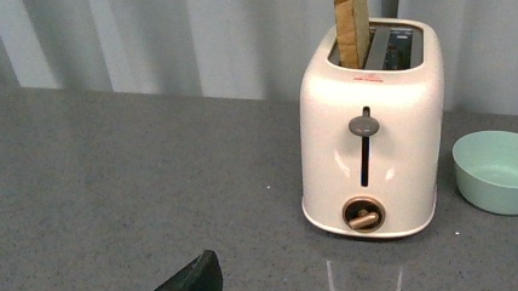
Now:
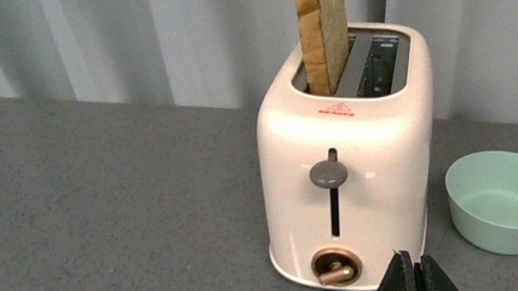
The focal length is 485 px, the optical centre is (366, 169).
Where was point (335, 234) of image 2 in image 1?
[364, 184]
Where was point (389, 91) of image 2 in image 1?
[409, 67]
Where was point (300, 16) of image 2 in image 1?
[336, 4]
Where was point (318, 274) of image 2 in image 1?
[348, 220]
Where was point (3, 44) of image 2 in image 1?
[50, 38]
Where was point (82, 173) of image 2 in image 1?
[127, 150]
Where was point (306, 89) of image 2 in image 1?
[340, 64]
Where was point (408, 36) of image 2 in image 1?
[421, 29]
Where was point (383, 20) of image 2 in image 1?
[396, 17]
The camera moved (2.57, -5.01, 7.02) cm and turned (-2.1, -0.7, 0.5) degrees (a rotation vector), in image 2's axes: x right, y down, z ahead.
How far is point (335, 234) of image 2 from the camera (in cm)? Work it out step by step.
In image 1: (364, 184)
Lens distortion: small
With the camera's turn undone = (364, 184) rotated by (2.1, 0.7, -0.5) degrees = (370, 166)
Disparity in y = 166 − 234 = -68 px
Pixels from centre = 166 − 169 = -3 px
Depth = (focal length × move down − pixels from centre × move ahead) ÷ disparity = (485 × (-5.01) − (-3) × 7.02) ÷ (-68) = (-2429.85 − (-21.06)) ÷ (-68) = -2408.79 ÷ (-68) = 35.4 cm
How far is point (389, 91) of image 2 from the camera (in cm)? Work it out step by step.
In image 1: (409, 67)
Lens distortion: small
With the camera's turn undone = (409, 67) rotated by (2.1, 0.7, -0.5) degrees = (414, 48)
Disparity in y = 48 − 91 = -43 px
Pixels from centre = 48 − 169 = -121 px
Depth = (focal length × move down − pixels from centre × move ahead) ÷ disparity = (485 × (-5.01) − (-121) × 7.02) ÷ (-43) = (-2429.85 − (-849.42)) ÷ (-43) = -1580.43 ÷ (-43) = 36.8 cm
